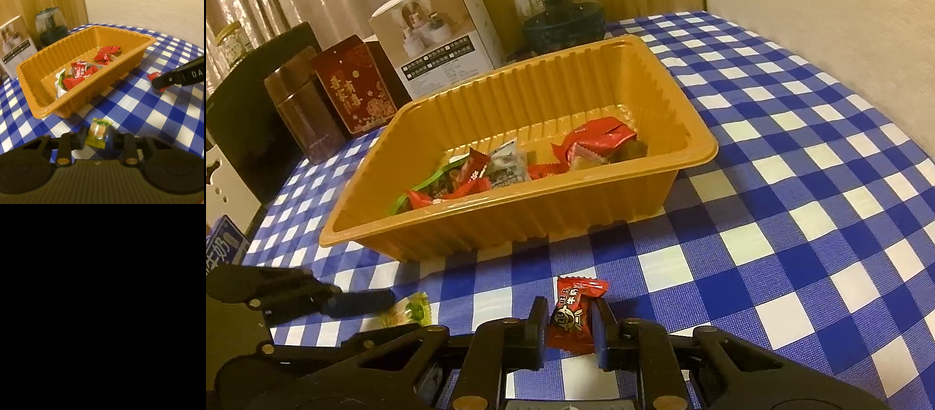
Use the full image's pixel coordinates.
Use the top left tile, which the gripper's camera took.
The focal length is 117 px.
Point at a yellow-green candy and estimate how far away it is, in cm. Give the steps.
Location: (98, 132)
Opposite edges: (94, 147), (103, 118)
Size in the image = sqrt((103 - 94)^2 + (147 - 118)^2) = 30 px
True size ≈ 4.1 cm
Distance = focal length * true size / size in the image = 117 * 4.1 / 30 = 16.0 cm
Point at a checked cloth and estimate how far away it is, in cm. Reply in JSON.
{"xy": [171, 119], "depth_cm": 15.5}
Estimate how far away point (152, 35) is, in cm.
37.2
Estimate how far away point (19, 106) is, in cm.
22.9
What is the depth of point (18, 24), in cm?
24.3
